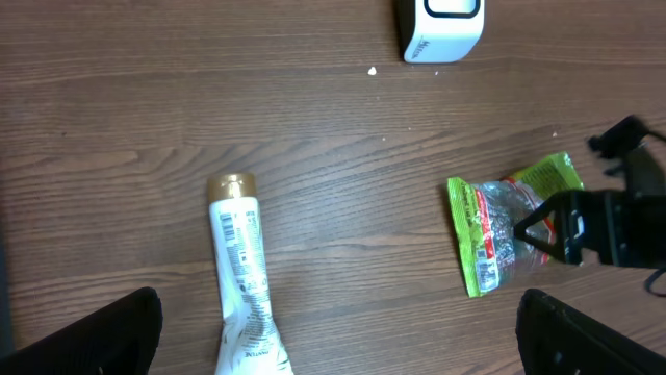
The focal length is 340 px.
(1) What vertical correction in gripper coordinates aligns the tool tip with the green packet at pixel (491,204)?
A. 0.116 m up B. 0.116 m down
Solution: B
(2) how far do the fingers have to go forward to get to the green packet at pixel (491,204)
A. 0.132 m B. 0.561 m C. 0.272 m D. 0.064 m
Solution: C
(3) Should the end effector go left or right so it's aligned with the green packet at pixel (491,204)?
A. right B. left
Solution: A
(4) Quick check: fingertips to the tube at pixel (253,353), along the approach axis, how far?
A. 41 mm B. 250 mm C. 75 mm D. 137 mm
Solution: D
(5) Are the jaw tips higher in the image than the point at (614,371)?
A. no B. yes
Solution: B
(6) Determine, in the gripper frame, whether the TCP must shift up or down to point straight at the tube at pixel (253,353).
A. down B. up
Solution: A
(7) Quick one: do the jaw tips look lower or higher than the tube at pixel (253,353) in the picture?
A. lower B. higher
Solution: B
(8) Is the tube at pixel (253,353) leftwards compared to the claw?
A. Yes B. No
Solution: A
